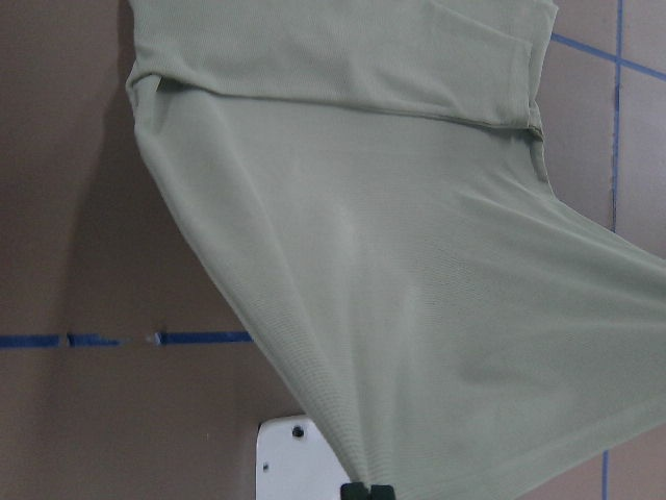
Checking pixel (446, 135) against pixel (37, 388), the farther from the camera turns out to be pixel (446, 135).
